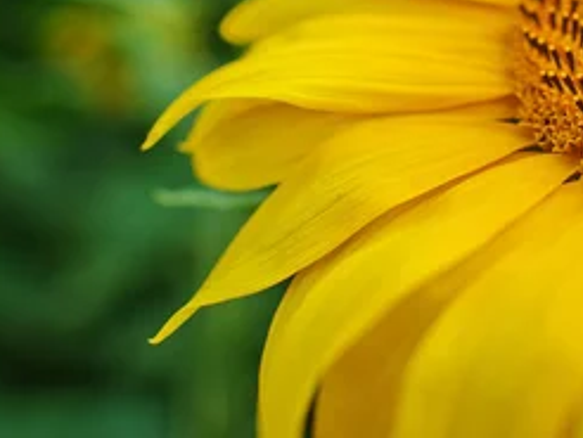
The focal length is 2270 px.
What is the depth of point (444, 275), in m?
0.274
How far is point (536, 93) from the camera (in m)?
0.311
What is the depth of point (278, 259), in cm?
28.2
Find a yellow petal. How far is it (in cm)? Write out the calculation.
Position in the image: (349, 195)
Edges: (155, 337), (510, 124)
Span in the image = sqrt((510 - 155)**2 + (337 - 124)**2) = 414 px
Actual span ~ 5.2 cm
Depth = focal length * actual span / span in the image = 2270 * 5.2 / 414 = 28.5 cm
